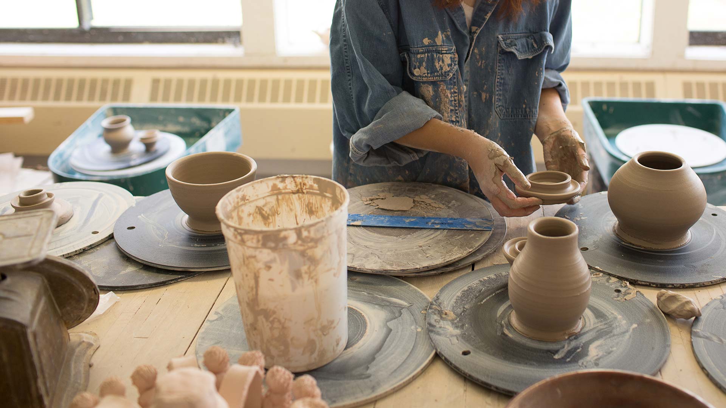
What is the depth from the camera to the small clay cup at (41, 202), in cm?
151.7
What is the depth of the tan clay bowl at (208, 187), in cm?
149.2
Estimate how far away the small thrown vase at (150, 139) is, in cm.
294.7
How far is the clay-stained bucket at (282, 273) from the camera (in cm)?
97.2
